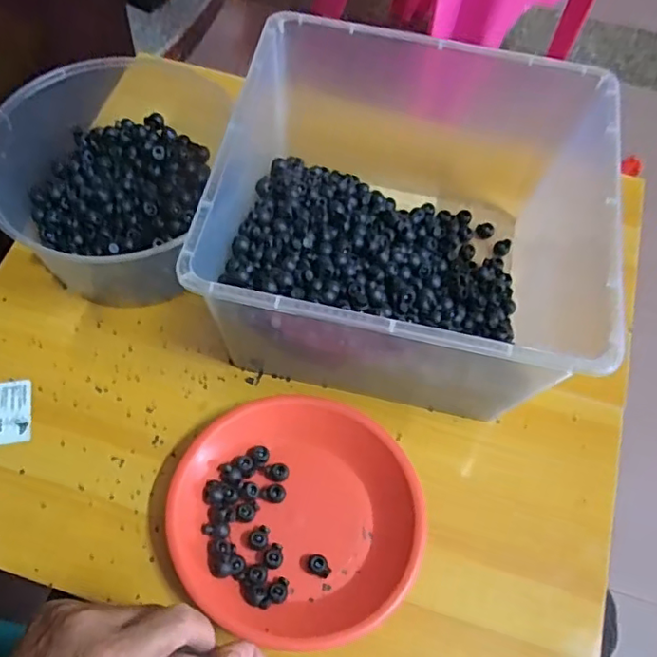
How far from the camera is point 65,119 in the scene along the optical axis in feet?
1.830

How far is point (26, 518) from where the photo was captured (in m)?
0.413

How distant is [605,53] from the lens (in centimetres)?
152.4

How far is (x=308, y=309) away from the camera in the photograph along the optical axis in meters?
0.383

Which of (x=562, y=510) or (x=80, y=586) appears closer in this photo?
(x=80, y=586)

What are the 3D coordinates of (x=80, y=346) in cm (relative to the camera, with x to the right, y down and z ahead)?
(-22.8, 1.8, 50.4)

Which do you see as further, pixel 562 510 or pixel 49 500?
pixel 562 510

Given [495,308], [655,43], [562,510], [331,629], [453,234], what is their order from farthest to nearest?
[655,43], [453,234], [495,308], [562,510], [331,629]

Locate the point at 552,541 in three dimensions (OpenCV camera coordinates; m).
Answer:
(0.192, 0.187, 0.484)

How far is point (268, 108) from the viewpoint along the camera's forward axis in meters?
0.547

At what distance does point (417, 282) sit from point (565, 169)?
16.7cm

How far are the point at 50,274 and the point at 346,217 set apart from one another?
0.936ft

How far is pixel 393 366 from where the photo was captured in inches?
18.31

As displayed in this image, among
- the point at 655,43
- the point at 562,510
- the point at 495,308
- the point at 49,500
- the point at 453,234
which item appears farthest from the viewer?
the point at 655,43

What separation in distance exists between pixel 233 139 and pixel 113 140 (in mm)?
184

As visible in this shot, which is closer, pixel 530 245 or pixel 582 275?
pixel 582 275

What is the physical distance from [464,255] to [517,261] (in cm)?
5.3

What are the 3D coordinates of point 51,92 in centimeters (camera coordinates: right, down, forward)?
(-25.3, -20.7, 53.7)

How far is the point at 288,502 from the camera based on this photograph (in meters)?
0.445

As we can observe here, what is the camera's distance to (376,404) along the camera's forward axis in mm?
499

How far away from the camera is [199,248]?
41.0 centimetres

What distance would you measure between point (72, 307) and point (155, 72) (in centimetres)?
30.8

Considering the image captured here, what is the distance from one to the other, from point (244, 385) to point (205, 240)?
0.141 meters
